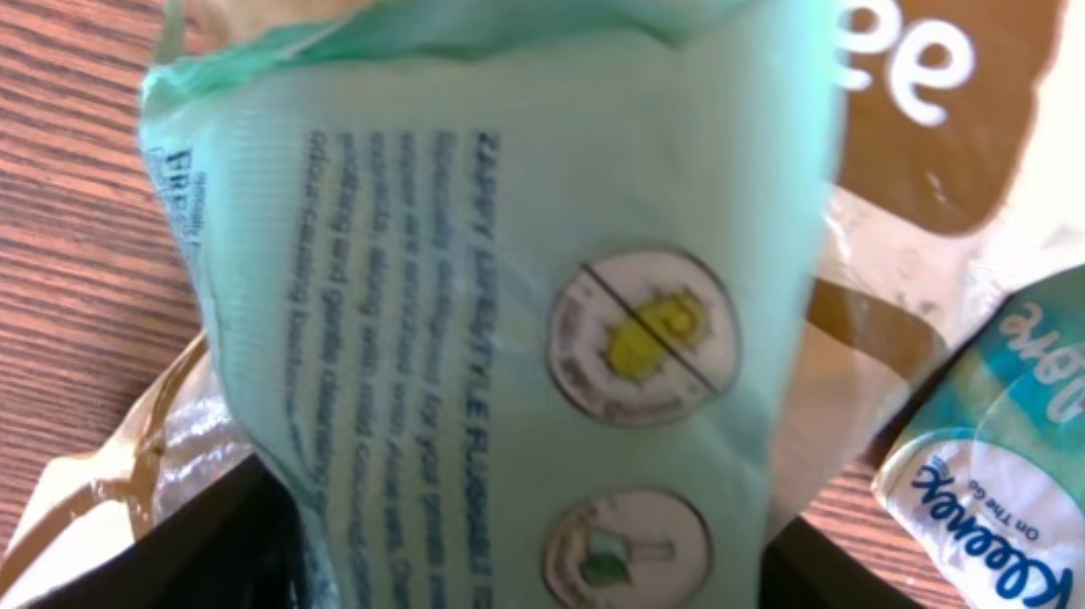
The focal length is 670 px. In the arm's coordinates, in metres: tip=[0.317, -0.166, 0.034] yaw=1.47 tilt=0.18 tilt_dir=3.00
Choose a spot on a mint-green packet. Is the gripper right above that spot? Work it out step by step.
Mint-green packet: at (493, 177)
Going straight down, the gripper lands at: (486, 353)
Offset right in the image ≈ 0.000 m
Offset up in the image ≈ 0.048 m
Image right, in the arm's axes = (cos(yaw), sin(yaw)) = (cos(1.47), sin(1.47)) = (0.101, 0.995)
Image up, in the arm's axes = (-sin(yaw), cos(yaw)) = (-0.995, 0.101)
Move = offset right · image right + offset up · image up = 0.000 · (0.101, 0.995) + 0.048 · (-0.995, 0.101) = (-0.048, 0.005) m
New position = tip + move = (0.317, -0.166) + (-0.048, 0.005) = (0.269, -0.161) m
Length of the move = √((-0.048)² + 0.005²) = 0.048 m
Lined up (within 0.02 m)? 0.048 ≥ 0.02, so no
